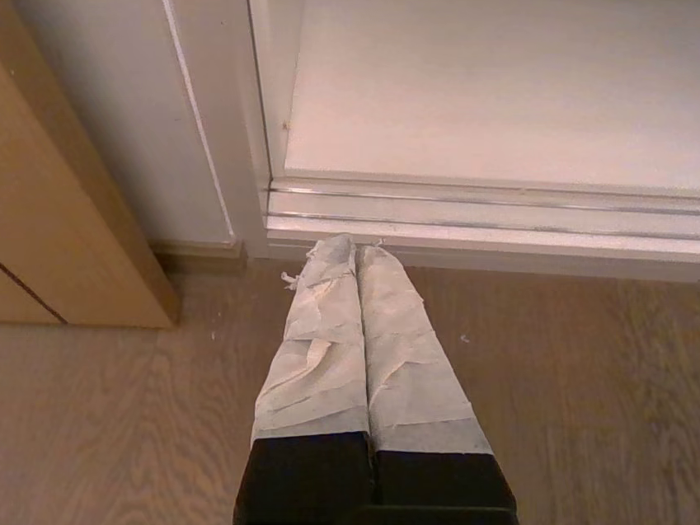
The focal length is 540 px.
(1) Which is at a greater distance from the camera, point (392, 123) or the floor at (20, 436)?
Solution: point (392, 123)
